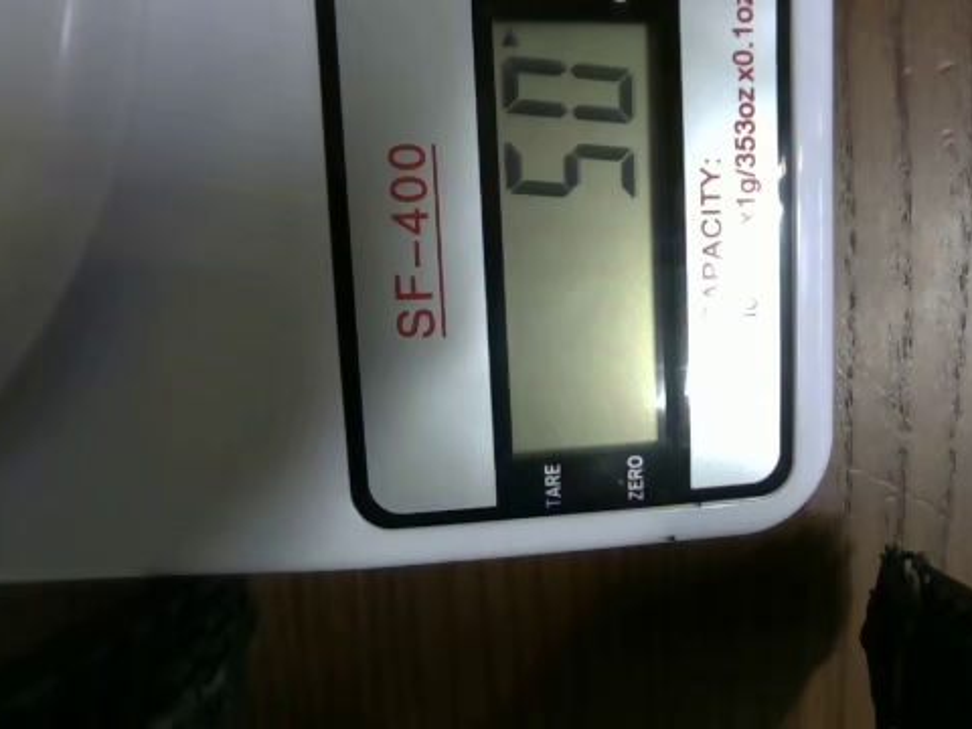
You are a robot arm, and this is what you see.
how far do my fingers have to go to hit the scale at pixel (541, 276), each way
Options: left by 0.2 cm; up by 4.6 cm; forward by 0.7 cm | left by 0.2 cm; down by 4.6 cm; forward by 0.7 cm
left by 0.2 cm; up by 4.6 cm; forward by 0.7 cm

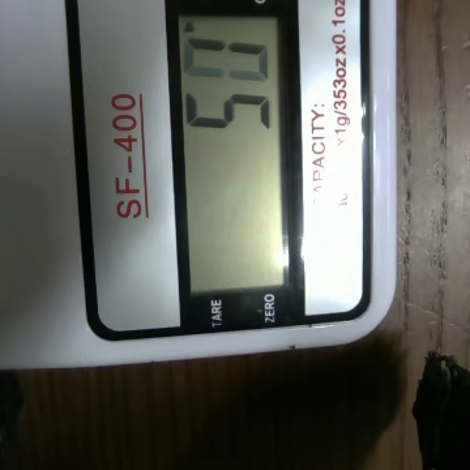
how far do my fingers have to go to hit the scale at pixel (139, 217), each way
Options: left by 1.5 cm; down by 4.0 cm; forward by 0.3 cm | left by 1.5 cm; up by 4.0 cm; forward by 0.3 cm
left by 1.5 cm; up by 4.0 cm; forward by 0.3 cm

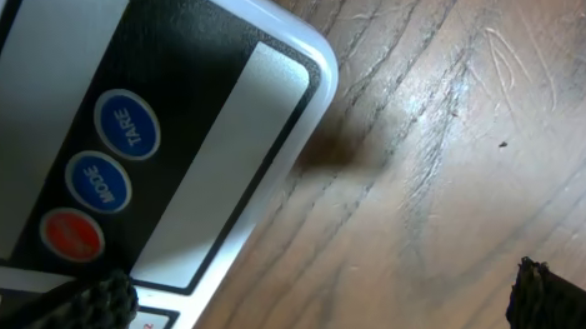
how far do my fingers have to go to hit the scale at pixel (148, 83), each way
Options: left by 3.3 cm; up by 4.9 cm; forward by 0.4 cm | left by 3.3 cm; down by 4.9 cm; forward by 0.4 cm | right by 3.3 cm; down by 4.9 cm; forward by 0.4 cm | right by 3.3 cm; up by 4.9 cm; forward by 0.4 cm
left by 3.3 cm; up by 4.9 cm; forward by 0.4 cm

